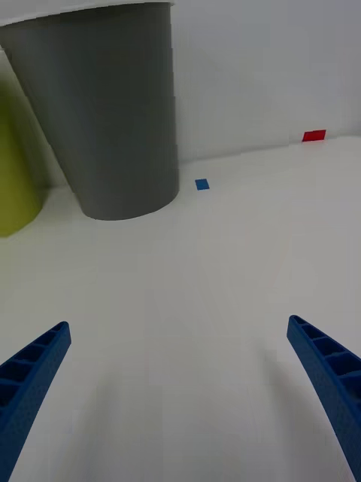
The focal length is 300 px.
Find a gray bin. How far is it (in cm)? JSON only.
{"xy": [109, 114], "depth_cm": 31.9}
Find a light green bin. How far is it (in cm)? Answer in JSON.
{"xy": [15, 174], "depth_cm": 39.8}
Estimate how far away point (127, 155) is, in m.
0.35
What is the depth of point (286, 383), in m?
0.19
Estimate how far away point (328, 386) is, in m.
0.11
